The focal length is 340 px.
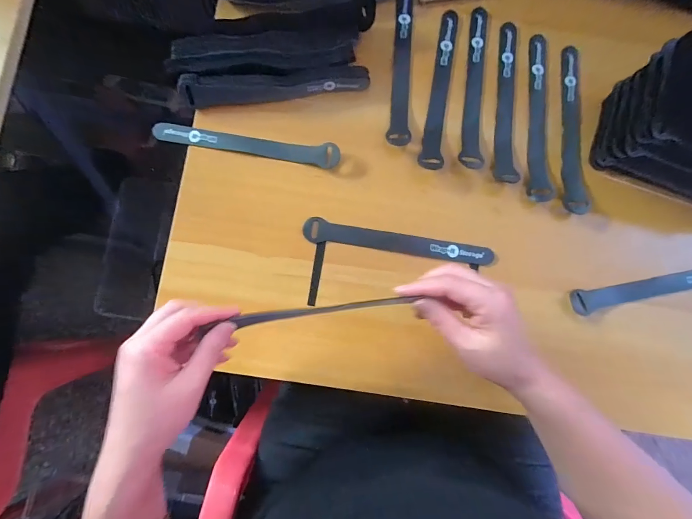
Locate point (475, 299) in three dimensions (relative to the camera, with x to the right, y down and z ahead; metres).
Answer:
(0.096, 0.030, 0.250)

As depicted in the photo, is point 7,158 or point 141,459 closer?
point 141,459

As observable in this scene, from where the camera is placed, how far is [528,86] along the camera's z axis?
1.278ft

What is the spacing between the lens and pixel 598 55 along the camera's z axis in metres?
0.45

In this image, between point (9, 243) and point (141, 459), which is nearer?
point (141, 459)

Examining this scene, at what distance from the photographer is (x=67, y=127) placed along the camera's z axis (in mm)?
624

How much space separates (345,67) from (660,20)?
40.8cm

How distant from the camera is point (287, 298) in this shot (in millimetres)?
340

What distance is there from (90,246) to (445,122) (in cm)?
70.9

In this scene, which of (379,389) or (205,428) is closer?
(379,389)

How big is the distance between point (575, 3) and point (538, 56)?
0.444ft

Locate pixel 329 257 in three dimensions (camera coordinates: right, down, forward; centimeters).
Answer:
(-1.8, -0.2, 35.1)

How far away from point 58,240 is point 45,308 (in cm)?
12.6

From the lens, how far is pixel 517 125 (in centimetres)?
38.0

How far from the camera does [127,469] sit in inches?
8.73

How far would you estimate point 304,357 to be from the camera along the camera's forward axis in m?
0.33

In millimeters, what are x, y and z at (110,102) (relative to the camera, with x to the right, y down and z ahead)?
(-499, -333, 709)

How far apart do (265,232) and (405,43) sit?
0.906 ft

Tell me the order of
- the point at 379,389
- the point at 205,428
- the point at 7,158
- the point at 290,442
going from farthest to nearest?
the point at 205,428, the point at 7,158, the point at 290,442, the point at 379,389

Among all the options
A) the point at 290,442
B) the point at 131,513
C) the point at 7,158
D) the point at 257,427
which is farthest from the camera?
the point at 7,158

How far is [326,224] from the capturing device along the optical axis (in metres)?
0.35

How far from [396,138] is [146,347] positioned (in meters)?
0.30

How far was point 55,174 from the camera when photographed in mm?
611
